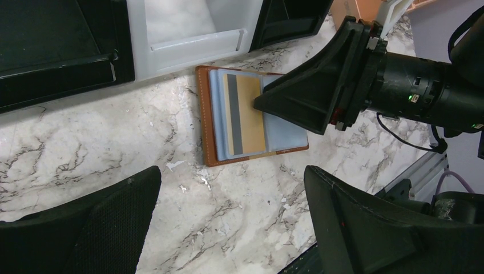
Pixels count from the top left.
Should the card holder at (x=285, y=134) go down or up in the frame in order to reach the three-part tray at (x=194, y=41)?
up
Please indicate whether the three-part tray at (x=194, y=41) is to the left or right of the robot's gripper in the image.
left
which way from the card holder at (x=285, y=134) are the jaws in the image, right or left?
left
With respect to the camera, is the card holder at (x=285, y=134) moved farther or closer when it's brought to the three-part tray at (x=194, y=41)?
closer
